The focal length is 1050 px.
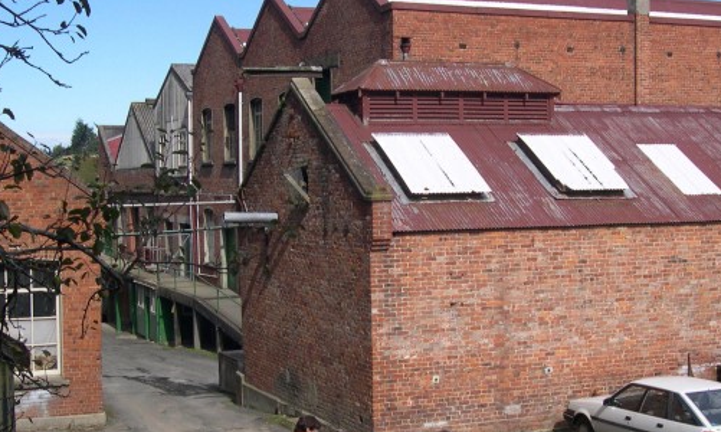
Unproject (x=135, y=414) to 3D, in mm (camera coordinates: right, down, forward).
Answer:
(-4496, 3962, 20896)

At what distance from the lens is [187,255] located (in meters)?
40.5

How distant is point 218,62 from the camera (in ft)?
126

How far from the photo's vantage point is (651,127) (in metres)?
22.6

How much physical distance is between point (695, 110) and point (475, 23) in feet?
19.5

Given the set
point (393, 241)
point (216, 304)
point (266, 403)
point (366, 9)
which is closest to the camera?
point (393, 241)

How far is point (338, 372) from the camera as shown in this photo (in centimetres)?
1794

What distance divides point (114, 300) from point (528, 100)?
25.9 metres

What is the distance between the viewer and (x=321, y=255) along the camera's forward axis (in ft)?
60.4

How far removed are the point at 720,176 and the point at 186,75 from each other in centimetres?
2647

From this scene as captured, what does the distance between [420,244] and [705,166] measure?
749 centimetres

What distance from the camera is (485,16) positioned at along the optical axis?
2679cm

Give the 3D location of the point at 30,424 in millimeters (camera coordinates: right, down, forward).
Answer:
(-5827, 3677, 18458)

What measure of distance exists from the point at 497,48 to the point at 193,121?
56.1 feet

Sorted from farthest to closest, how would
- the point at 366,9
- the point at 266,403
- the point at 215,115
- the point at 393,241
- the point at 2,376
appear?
the point at 215,115
the point at 366,9
the point at 266,403
the point at 393,241
the point at 2,376

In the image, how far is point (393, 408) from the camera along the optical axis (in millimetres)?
16700

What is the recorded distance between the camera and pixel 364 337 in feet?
55.3

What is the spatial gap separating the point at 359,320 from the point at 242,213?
4.03 meters

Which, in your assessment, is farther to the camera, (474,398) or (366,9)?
(366,9)

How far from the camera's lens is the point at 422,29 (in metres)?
26.1

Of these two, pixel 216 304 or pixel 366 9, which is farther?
pixel 216 304

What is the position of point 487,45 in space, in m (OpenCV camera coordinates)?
(3.23, -4.35, 26.83)
